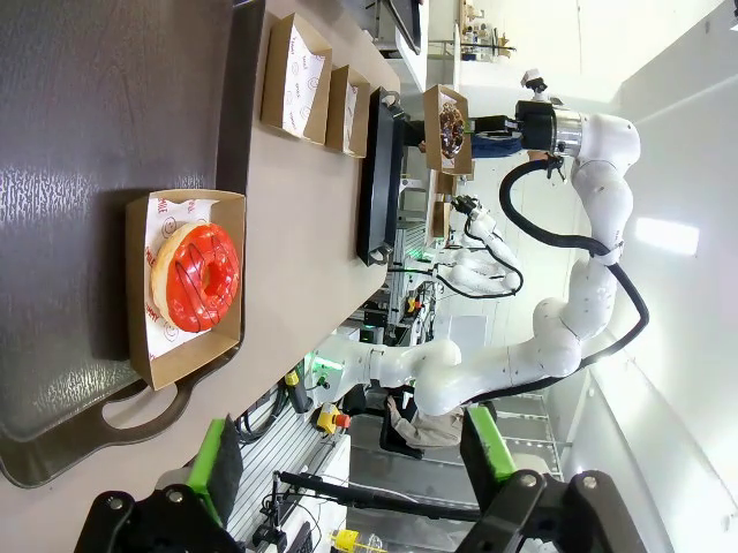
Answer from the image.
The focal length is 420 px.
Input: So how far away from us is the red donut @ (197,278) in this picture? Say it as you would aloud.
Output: Thirty-two centimetres
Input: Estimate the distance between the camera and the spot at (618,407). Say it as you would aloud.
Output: Two hundred seventy-eight centimetres
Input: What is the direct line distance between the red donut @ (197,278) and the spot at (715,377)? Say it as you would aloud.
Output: Two hundred forty-eight centimetres
